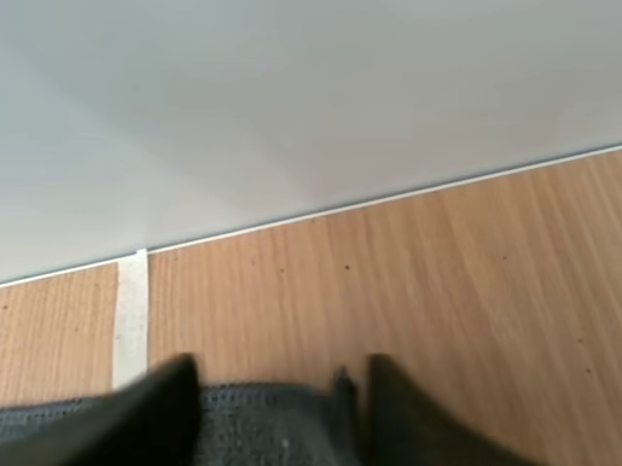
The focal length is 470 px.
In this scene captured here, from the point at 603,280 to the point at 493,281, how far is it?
0.027 m

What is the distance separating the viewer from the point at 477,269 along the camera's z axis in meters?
0.123

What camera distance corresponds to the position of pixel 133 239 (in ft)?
0.496

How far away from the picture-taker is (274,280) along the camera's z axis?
0.456 feet

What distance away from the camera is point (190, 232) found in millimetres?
149

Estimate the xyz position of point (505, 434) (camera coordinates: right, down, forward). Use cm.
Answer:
(4.7, 4.9, 10.8)

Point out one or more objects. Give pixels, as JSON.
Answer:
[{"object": "towel", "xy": [267, 442]}]

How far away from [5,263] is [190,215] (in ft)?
0.226

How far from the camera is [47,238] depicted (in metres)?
0.150

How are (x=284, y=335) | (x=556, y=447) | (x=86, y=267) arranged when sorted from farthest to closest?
(x=86, y=267), (x=284, y=335), (x=556, y=447)

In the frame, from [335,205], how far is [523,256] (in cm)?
5.5

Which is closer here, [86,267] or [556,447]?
[556,447]

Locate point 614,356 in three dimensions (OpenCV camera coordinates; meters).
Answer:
(0.073, 0.030, 0.107)

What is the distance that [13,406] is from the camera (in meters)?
0.149

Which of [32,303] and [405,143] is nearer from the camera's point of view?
[405,143]

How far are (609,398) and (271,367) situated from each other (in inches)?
3.36

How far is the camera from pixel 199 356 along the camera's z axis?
13.7cm

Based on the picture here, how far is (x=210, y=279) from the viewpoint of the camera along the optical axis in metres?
0.145
